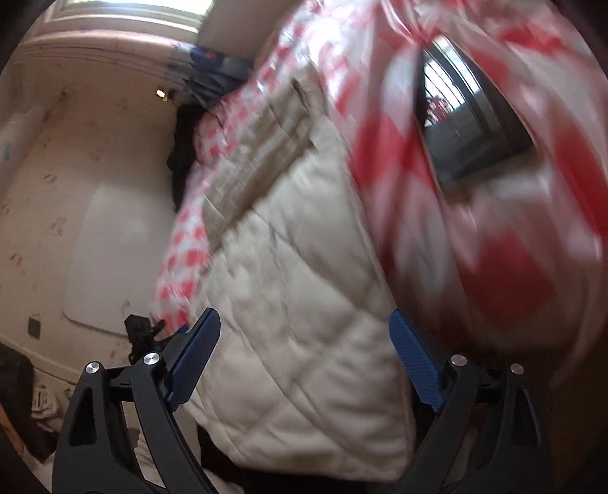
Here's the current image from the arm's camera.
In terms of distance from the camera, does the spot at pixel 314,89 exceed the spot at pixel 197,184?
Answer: no
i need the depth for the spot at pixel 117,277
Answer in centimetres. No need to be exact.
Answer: 87 centimetres
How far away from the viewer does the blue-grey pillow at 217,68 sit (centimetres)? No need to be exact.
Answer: 89 centimetres
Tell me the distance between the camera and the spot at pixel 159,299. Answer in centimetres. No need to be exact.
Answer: 72 centimetres
